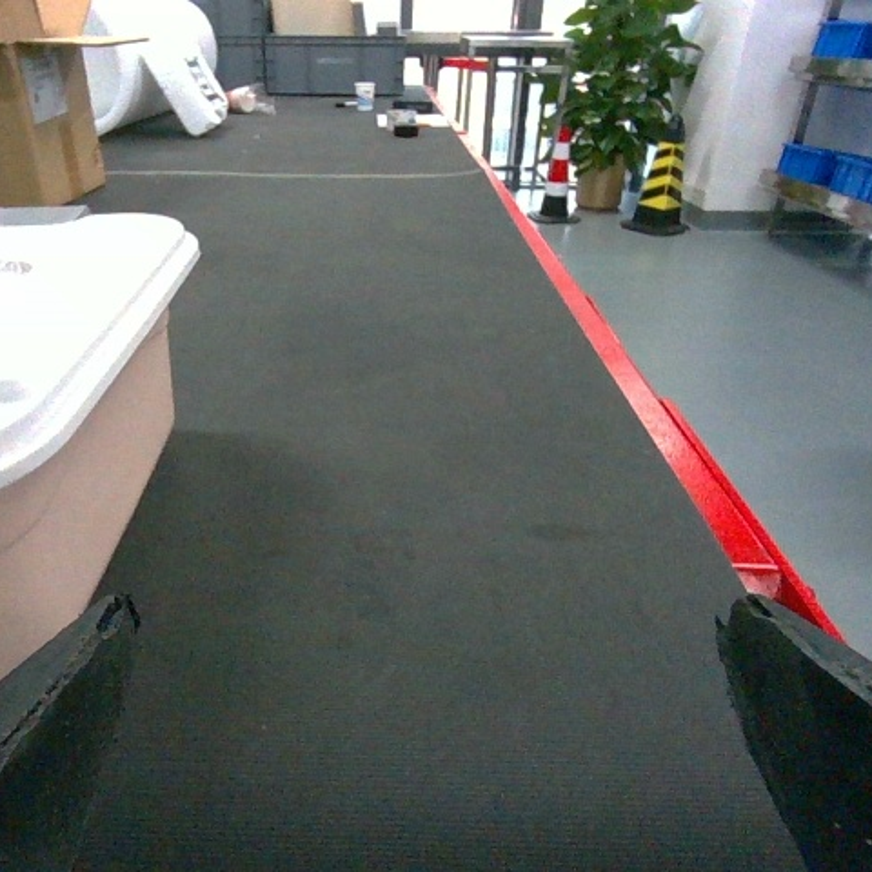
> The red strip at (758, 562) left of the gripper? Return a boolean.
false
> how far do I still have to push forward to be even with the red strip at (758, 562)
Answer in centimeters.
27.6 cm
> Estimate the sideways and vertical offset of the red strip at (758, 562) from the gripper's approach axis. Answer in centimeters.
23.2 cm to the right and 21.0 cm down
